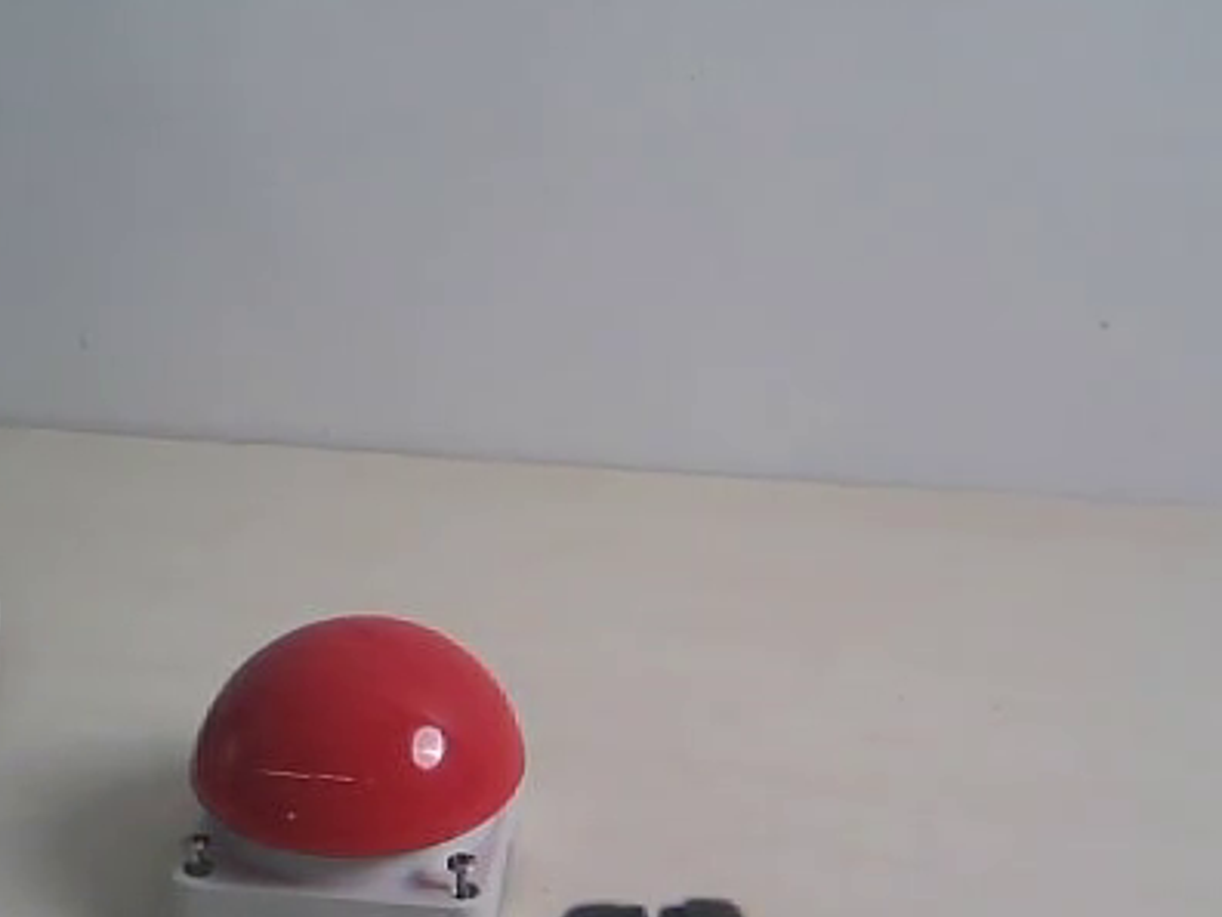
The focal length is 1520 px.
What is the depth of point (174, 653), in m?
0.56
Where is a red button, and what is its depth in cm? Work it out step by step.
Location: (365, 742)
Edge pixels: (199, 736), (519, 736)
Size in the image = 519 - 199 = 320 px
Real size: about 8.5 cm
Distance = focal length * real size / size in the image = 1520 * 8.5 / 320 = 40.4 cm
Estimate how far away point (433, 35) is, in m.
0.64
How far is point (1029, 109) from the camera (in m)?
0.63
